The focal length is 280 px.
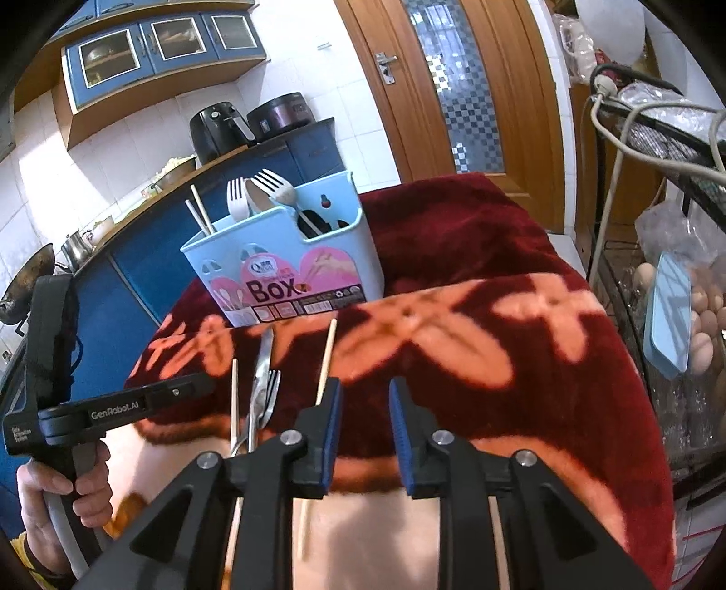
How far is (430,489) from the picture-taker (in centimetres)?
6.2

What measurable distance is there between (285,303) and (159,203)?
661 mm

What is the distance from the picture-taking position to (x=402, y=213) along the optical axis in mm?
374

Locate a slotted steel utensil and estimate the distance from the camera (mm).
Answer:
(270, 399), 199 mm

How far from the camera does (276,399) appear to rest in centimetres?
20.0

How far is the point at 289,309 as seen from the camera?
272 mm

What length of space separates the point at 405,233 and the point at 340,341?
0.566 ft

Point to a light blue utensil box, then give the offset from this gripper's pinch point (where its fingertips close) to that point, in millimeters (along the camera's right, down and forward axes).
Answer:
[290,272], offset (-66, -75, 112)

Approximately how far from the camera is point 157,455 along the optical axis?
0.187m

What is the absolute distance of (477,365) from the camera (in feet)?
0.548

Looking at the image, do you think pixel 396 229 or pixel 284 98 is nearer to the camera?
pixel 396 229

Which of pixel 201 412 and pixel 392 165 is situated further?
pixel 392 165

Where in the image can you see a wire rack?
(657, 127)

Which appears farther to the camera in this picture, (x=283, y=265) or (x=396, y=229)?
(x=396, y=229)

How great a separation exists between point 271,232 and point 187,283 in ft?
2.168

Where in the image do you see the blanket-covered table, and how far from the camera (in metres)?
[499,253], 0.248 metres

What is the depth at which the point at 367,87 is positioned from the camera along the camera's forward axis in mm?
1029

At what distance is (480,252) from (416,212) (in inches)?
5.23

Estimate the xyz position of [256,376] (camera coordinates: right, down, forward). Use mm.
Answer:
(-89, 51, 215)

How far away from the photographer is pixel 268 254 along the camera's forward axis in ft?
0.757

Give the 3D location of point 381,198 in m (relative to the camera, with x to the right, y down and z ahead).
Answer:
(0.031, -0.203, 0.454)
